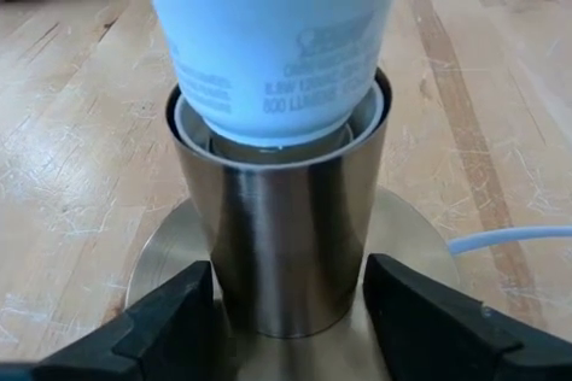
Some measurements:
Prompt: Where is the bulb left-right relative to the gripper fingers, and how far, in centimeters?
Response: 0.7 left

